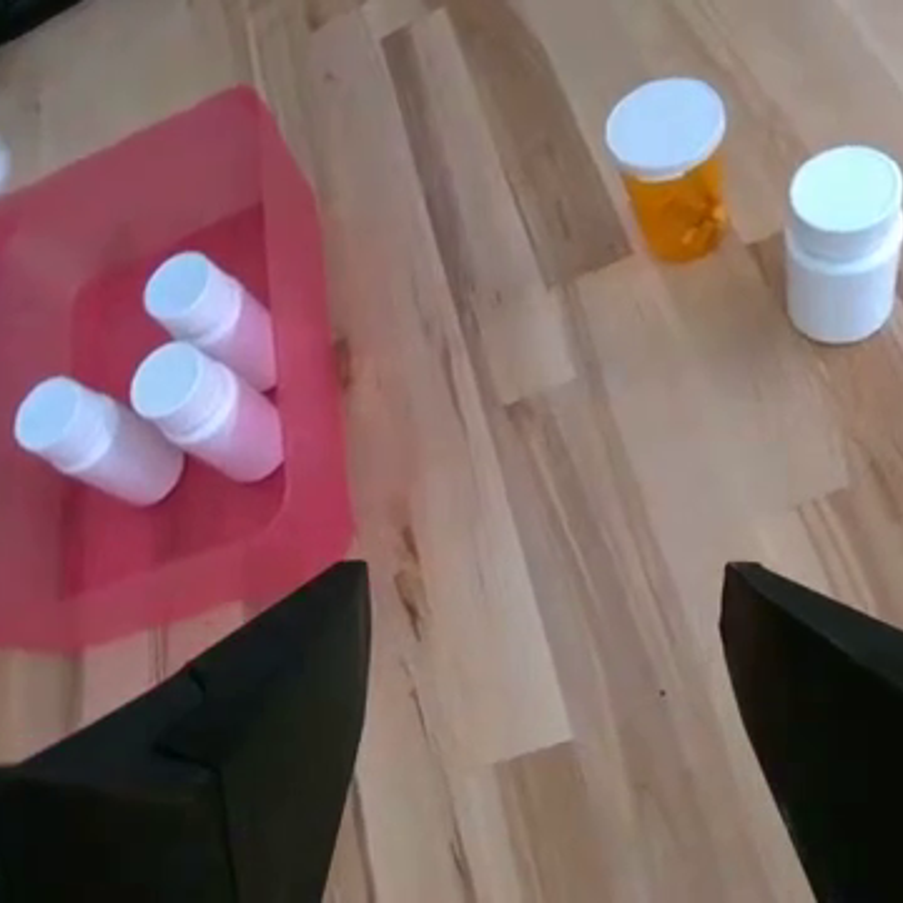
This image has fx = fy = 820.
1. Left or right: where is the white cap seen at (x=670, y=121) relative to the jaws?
right
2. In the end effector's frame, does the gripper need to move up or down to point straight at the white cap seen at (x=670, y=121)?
up
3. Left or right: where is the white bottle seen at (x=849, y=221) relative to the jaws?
right
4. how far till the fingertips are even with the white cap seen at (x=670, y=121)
about 24 centimetres
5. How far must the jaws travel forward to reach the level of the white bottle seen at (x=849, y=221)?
about 18 centimetres
